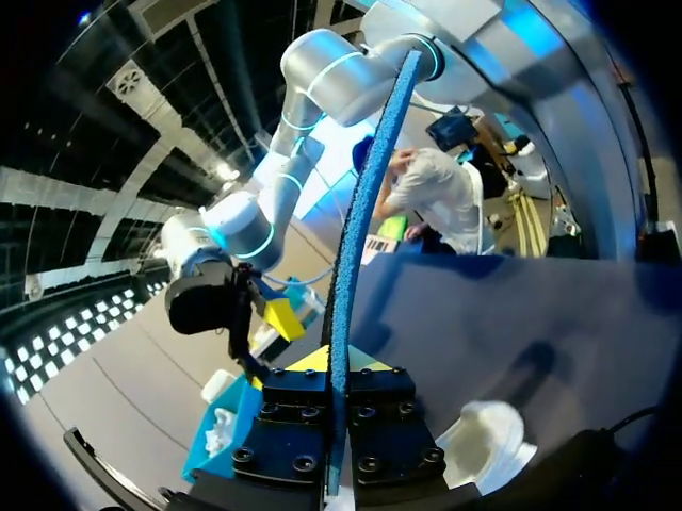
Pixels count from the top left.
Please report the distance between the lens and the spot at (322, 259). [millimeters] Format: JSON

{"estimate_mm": 2315}

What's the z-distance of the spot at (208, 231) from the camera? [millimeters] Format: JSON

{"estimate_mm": 341}

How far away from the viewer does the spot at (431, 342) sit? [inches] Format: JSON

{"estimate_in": 15.1}

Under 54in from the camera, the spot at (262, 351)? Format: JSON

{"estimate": false}

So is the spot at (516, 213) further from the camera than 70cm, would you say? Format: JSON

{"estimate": true}

